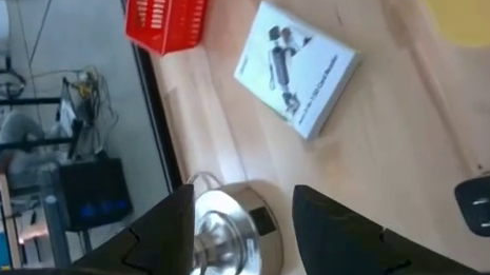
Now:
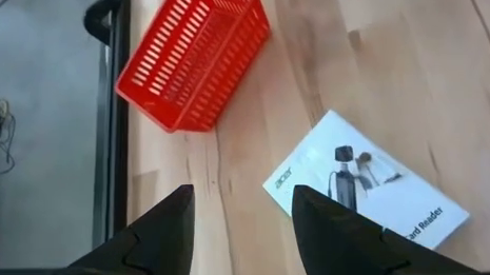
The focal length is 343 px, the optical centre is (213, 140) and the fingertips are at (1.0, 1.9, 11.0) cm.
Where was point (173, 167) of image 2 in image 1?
[184, 81]
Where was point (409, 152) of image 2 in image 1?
[322, 16]
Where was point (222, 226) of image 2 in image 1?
[222, 114]
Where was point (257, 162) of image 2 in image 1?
[230, 59]
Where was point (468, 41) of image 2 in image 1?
out of view
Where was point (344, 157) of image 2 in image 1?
[275, 36]
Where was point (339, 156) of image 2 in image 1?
[272, 36]
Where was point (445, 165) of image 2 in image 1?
[346, 19]
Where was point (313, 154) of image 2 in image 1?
[257, 40]
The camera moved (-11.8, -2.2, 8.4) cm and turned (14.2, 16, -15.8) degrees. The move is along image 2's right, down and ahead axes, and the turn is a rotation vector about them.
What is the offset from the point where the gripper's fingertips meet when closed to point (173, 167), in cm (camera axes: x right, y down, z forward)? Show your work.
In image 1: (184, 81)
Lens distortion: small
Without the rotation = (184, 81) rotated by (-14.2, -16, 15.8) degrees = (91, 146)
Shift in x = 91 − 173 = -82 px
Pixels from centre = 91 − 213 = -122 px
Depth = (focal length × move right − pixels from centre × move ahead) ÷ shift = (343 × (-11.8) − (-122) × 8.4) ÷ (-82) = (-4047.4 − (-1024.8)) ÷ (-82) = -3022.6 ÷ (-82) = 36.9 cm
Right of the camera = (x − centre x) × depth ÷ focal length = (173 − 213) × 36.9 ÷ 343 = -4.3 cm
Down from the camera = (y − centre y) × depth ÷ focal length = (167 − 140) × 36.9 ÷ 343 = 2.9 cm
Offset = (right, down, depth) − fingertips = (-4.3, 2.9, 36.9) − (1.0, 1.9, 11.0) = (-5.3, 1.0, 25.9) cm
Between the fingers? no
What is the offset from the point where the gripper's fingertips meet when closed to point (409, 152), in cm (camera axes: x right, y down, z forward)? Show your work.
In image 1: (322, 16)
Lens distortion: small
Without the rotation = (322, 16) rotated by (-14.2, -16, 15.8) degrees = (236, 127)
Shift in x = 236 − 409 = -173 px
Pixels from centre = 236 − 213 = 23 px
Depth = (focal length × move right − pixels from centre × move ahead) ÷ shift = (343 × (-11.8) − 23 × 8.4) ÷ (-173) = (-4047.4 − 193.2) ÷ (-173) = -4240.6 ÷ (-173) = 24.5 cm
Right of the camera ≈ 14.2 cm
Down from the camera ≈ 0.9 cm
Offset = (right, down, depth) − fingertips = (14.2, 0.9, 24.5) − (1.0, 1.9, 11.0) = (13.2, -1.0, 13.5) cm
Between the fingers? no
